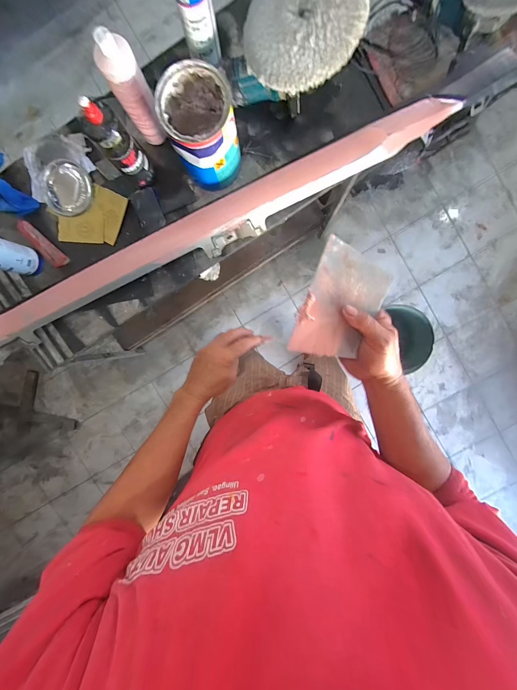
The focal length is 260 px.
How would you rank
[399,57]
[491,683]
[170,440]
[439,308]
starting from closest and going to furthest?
[491,683], [170,440], [399,57], [439,308]

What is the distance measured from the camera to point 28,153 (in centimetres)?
77.9

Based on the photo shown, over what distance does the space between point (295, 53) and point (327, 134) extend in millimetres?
265

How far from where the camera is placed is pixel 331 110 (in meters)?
0.769

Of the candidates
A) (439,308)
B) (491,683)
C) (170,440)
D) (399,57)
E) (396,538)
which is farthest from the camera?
(439,308)

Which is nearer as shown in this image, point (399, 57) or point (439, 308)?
point (399, 57)

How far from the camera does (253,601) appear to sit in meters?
0.161

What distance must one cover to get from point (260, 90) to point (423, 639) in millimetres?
1010

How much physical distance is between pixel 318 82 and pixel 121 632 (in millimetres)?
884

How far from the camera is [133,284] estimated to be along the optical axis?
2.599 ft

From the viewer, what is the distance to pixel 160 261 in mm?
746

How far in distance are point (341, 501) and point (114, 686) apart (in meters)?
0.184

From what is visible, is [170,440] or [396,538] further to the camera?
[170,440]

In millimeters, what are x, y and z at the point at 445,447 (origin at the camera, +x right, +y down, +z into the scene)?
(1104, 603, 1512)

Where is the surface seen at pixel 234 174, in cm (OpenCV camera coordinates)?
(-7.2, -50.7, 76.2)

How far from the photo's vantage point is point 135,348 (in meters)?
1.338

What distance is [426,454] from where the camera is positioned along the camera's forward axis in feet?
1.115

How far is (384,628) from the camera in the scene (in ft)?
0.501

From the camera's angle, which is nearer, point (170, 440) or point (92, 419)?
point (170, 440)

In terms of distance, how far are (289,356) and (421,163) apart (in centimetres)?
138.6

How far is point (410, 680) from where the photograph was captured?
0.135 meters

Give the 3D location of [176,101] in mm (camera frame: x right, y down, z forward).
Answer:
(-203, -602, 634)

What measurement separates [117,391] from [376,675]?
163.9 centimetres
